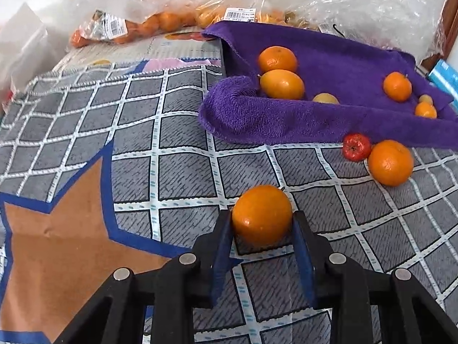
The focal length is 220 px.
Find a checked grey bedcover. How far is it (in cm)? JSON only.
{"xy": [179, 162], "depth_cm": 13.7}
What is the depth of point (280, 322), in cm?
8.6
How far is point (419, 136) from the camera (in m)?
0.194
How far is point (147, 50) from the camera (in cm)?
25.1
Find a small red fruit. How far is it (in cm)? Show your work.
Position in the image: (356, 146)
Opposite edges: (357, 133), (357, 162)
Size in the image = 162 - 133 = 29 px
Actual size: about 2.3 cm
Depth = focal length * actual size / size in the image = 220 * 2.3 / 29 = 17.4 cm
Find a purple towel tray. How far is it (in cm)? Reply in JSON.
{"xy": [338, 126], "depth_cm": 16.6}
